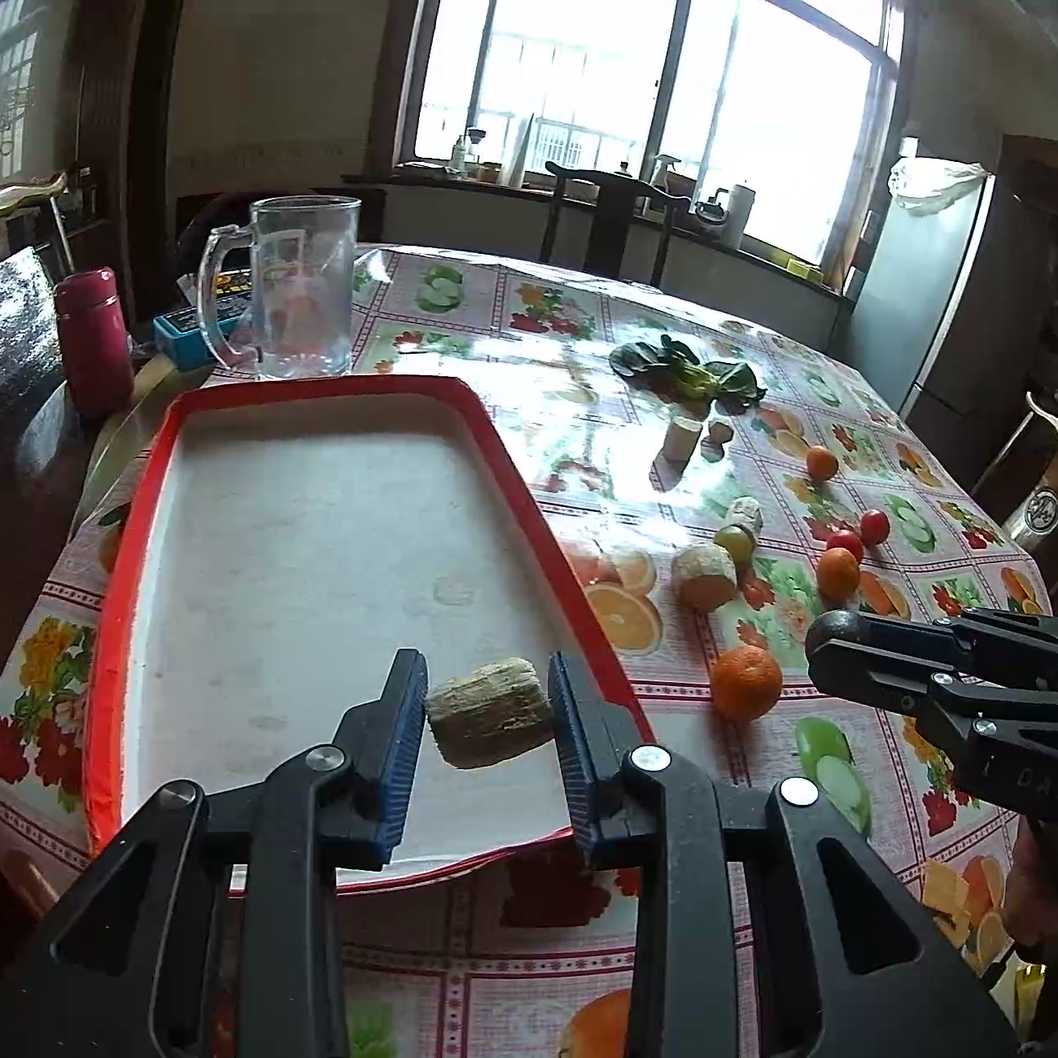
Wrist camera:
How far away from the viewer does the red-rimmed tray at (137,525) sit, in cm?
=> It's 20.9 cm away.
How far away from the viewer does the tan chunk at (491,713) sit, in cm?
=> It's 10.9 cm away.
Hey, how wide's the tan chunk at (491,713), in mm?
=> 28 mm, roughly.
